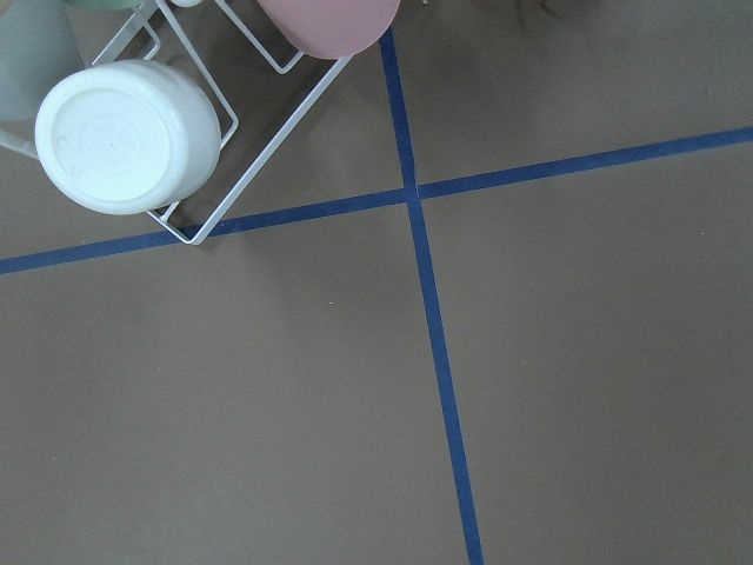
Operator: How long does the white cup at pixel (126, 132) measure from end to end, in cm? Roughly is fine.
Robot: 8 centimetres
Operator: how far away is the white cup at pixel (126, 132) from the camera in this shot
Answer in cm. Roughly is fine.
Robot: 22 centimetres
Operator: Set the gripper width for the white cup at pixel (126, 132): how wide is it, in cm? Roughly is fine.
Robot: 6 centimetres
